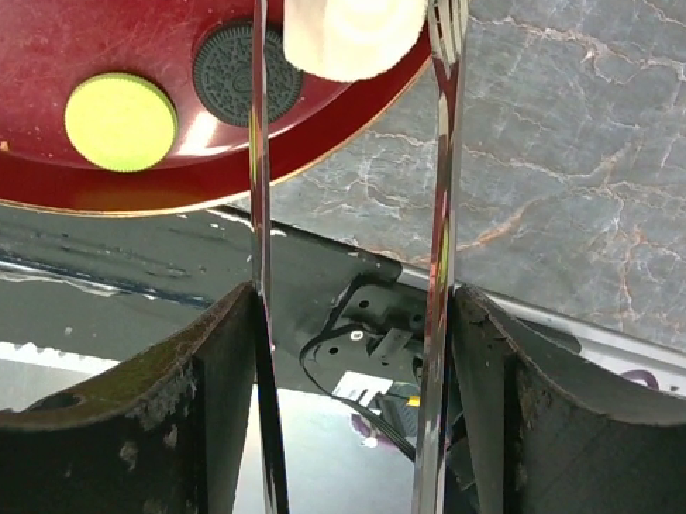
<question>Is point (307,314) or is point (207,392) the farther one from the camera?</question>
<answer>point (307,314)</answer>
<question>Locate a dark cookie and estimate the distance from the camera (m).</question>
<answer>(245,71), 0.231 metres</answer>
